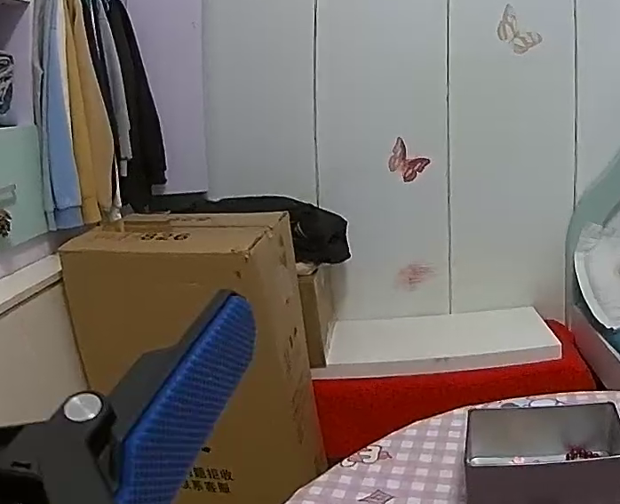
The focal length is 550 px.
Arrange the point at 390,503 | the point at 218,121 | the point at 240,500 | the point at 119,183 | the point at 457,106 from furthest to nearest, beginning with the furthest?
the point at 218,121 → the point at 457,106 → the point at 119,183 → the point at 240,500 → the point at 390,503

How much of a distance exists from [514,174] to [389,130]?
399mm

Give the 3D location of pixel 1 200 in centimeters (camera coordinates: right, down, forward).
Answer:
(-64.7, -6.3, 100.6)

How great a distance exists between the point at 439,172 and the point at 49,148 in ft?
3.531

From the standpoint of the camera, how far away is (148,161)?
1.488 m

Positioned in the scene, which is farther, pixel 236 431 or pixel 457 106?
pixel 457 106

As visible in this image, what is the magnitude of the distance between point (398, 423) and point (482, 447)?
3.042 feet

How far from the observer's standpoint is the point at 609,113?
144.1 cm

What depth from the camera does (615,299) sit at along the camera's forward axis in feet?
4.419

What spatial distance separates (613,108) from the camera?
1435 millimetres

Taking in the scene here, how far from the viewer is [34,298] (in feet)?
3.252

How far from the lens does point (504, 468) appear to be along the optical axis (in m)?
0.417

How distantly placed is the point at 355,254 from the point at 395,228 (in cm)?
14.6

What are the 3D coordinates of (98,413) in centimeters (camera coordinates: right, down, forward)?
(-3.7, 2.8, 8.5)

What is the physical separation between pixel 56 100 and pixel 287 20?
74.1 centimetres

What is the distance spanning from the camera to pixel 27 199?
3.562 feet

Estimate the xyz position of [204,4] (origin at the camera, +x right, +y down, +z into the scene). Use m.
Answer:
(-0.354, -0.719, 1.540)

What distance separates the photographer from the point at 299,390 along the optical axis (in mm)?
1183

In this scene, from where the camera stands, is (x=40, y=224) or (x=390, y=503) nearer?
(x=390, y=503)

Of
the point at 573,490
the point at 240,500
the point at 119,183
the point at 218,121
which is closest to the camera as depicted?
the point at 573,490

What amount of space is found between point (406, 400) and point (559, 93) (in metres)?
0.989

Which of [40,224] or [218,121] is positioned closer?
[40,224]

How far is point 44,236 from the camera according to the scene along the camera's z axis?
1155 millimetres
